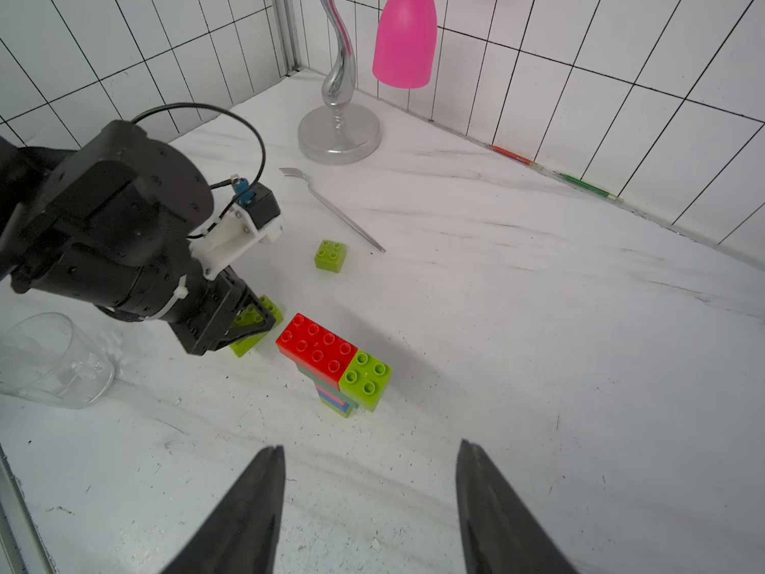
Q: Ignore everything else; how wide is the small lime brick near [364, 380]? [cm] Tell me briefly.
A: Just about 3.2 cm.
Q: Ranking the thin silver utensil near [293, 172] and the small lime brick near [364, 380] by distance from the camera, which comes out farther? Answer in a sentence.
A: The thin silver utensil is the farther one.
Q: From the thin silver utensil near [293, 172], how far is the small lime brick near [364, 380]? [cm] Tell me briefly.
A: Straight line: 38.7 cm.
